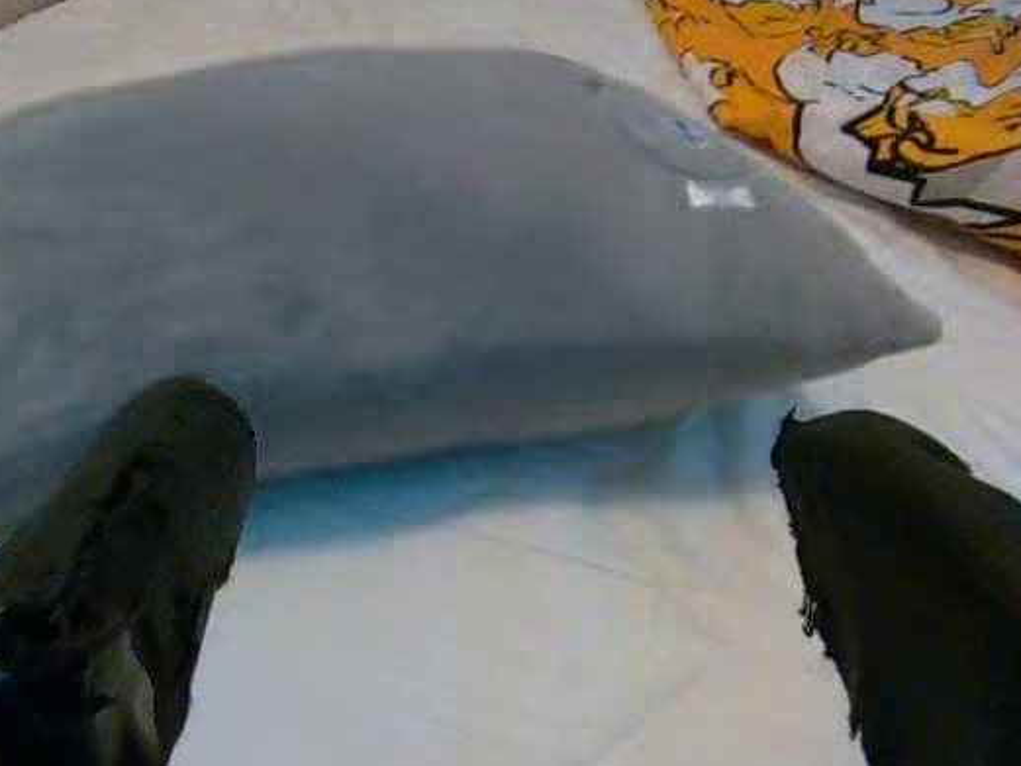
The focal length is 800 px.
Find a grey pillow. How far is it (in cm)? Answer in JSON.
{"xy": [420, 251], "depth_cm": 26.8}
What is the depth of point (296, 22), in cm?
87.4
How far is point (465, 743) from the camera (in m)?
0.272
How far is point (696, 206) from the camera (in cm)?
28.9
